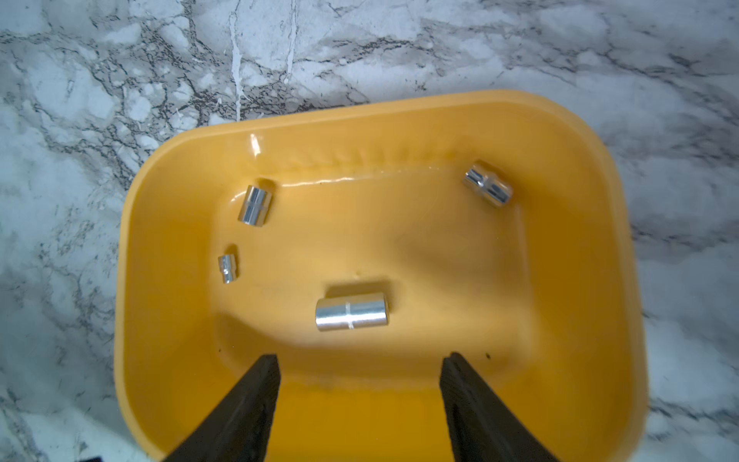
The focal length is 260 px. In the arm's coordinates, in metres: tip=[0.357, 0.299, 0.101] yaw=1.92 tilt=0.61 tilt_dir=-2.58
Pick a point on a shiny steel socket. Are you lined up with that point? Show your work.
Shiny steel socket: pixel (355, 312)
Where the gripper would land if it went straight down: (379, 326)
Gap right in the image ≈ -0.015 m
Gap up in the image ≈ 0.009 m
Image right, in the arm's axes = (cos(yaw), sin(yaw)) = (cos(1.92), sin(1.92)) = (-0.342, 0.940)
Image up, in the arm's axes = (-sin(yaw), cos(yaw)) = (-0.940, -0.342)
Move = gap right · image right + gap up · image up = -0.015 · (-0.342, 0.940) + 0.009 · (-0.940, -0.342) = (-0.003, -0.017) m
Target = tip + move = (0.357, 0.299) + (-0.003, -0.017) = (0.354, 0.282) m
Distance to move = √((-0.003)² + (-0.017)²) = 0.017 m
Lined up (within 0.02 m)? 0.017 < 0.02, so yes
